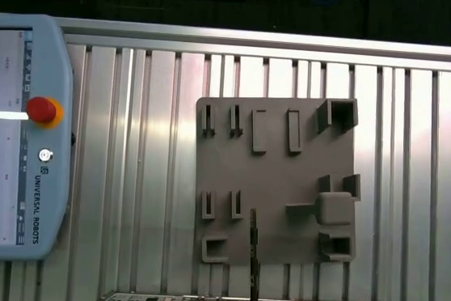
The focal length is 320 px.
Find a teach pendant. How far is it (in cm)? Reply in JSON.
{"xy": [16, 136], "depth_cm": 37.4}
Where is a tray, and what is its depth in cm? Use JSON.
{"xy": [275, 144], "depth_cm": 41.8}
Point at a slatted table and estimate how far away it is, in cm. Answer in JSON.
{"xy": [138, 201], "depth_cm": 41.2}
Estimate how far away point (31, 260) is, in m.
0.367
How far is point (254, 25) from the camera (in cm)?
122.7
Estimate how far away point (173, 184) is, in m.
0.415
